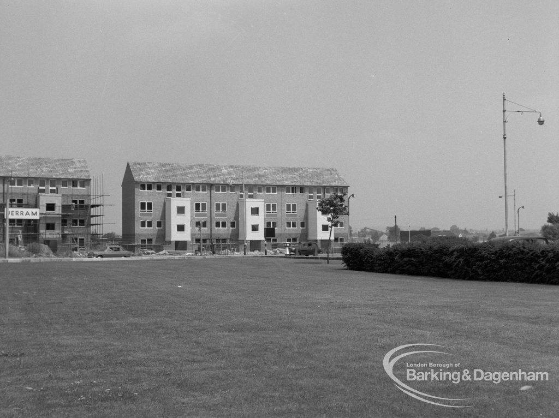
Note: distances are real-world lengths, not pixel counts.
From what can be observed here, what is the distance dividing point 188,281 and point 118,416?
16214mm

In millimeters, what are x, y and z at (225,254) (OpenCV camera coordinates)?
(-6464, 5479, 76000)

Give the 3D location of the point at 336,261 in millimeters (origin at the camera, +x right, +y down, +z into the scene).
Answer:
(4049, 3736, 45312)

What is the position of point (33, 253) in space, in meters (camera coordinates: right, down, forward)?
(-24.52, 4.43, 62.91)

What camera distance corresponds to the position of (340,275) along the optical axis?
86.4 feet

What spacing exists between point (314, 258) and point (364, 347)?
4393 centimetres

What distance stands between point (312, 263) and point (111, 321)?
2932cm

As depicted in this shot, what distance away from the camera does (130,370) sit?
7.64 m

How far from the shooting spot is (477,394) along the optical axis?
6422mm

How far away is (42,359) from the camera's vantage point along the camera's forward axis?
8.23m

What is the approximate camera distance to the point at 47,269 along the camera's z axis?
31.3 metres

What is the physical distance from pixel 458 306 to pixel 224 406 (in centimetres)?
841

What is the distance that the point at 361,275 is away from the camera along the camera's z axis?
26500 millimetres

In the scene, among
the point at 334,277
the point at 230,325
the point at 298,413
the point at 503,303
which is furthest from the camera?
the point at 334,277

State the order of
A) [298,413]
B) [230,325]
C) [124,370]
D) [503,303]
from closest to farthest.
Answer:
1. [298,413]
2. [124,370]
3. [230,325]
4. [503,303]

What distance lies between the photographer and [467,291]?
17.5 metres

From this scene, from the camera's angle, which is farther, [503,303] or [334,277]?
[334,277]

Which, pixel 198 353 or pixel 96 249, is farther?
pixel 96 249

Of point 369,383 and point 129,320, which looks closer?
point 369,383

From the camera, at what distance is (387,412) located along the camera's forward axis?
5938mm

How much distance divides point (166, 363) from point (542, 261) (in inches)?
637

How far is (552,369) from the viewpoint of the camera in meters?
7.22

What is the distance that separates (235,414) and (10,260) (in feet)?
150
